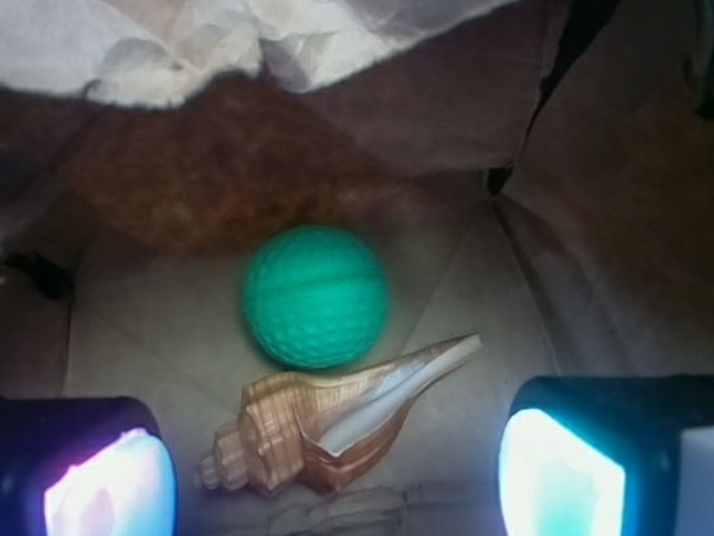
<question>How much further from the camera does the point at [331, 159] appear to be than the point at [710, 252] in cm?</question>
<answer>4</answer>
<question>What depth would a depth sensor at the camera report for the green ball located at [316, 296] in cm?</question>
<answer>11</answer>
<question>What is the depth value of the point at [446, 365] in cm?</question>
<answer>13</answer>
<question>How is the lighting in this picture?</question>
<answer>Dim, with bright glare near the bottom corners</answer>
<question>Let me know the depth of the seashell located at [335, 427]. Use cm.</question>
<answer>10</answer>
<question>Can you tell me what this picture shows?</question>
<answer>A dimpled green ball and a tan spiral seashell lie on a creased, papery surface, with two glowing gripper fingers at the bottom corners.</answer>
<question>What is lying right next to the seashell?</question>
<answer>A green ball is right next to the seashell.</answer>
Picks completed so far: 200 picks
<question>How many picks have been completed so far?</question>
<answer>200 picks</answer>
